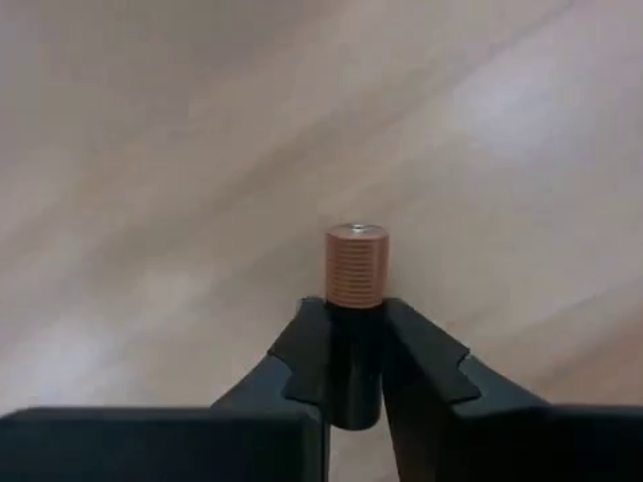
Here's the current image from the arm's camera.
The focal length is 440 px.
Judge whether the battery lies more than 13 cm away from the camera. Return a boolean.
false
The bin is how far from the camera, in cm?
not in frame
